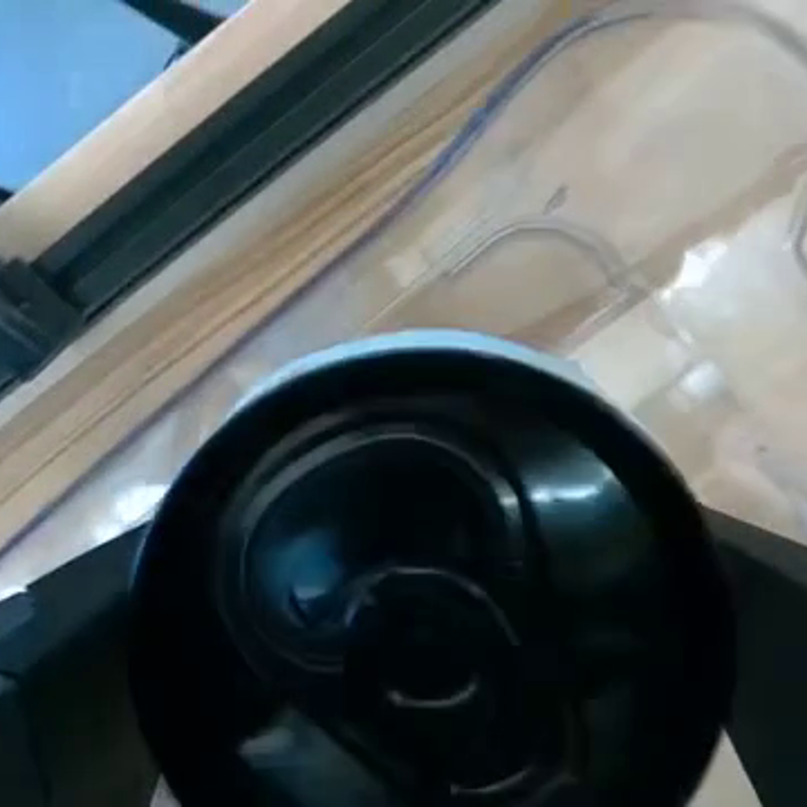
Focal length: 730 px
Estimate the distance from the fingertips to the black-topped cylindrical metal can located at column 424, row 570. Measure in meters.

0.036 meters

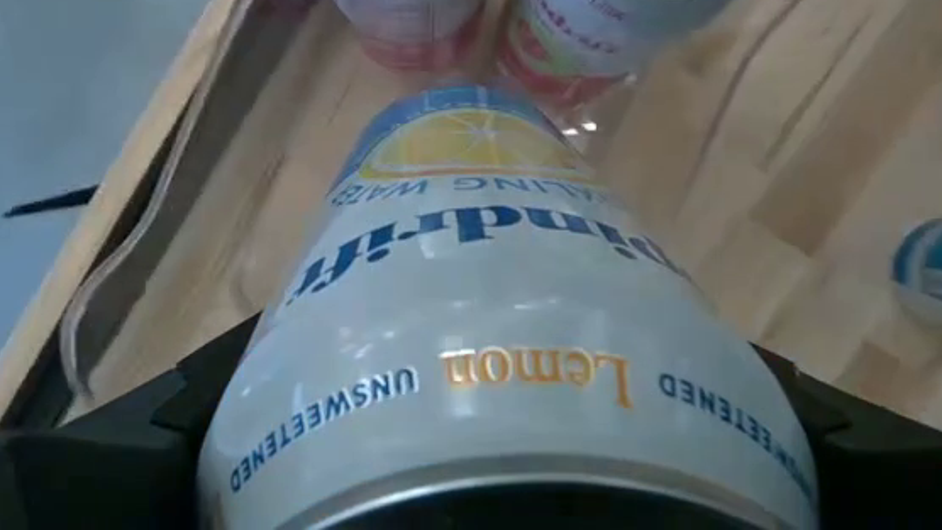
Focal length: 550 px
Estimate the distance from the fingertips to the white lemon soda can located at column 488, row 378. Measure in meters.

0.059 meters

